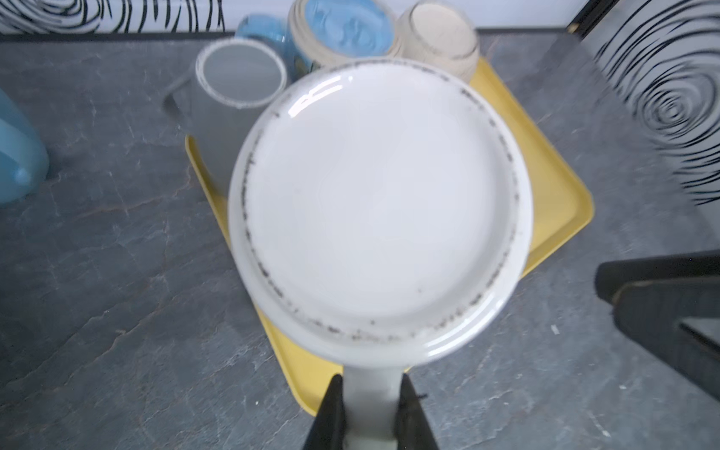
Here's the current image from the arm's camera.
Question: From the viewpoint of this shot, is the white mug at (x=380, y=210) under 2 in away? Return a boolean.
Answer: false

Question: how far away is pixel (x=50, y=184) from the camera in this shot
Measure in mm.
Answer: 233 mm

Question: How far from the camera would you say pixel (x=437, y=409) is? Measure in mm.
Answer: 232 mm

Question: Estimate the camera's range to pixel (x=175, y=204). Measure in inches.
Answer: 9.7 in

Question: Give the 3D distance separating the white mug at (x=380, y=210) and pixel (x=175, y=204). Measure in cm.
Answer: 23.9 cm

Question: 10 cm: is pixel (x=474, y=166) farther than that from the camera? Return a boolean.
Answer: false

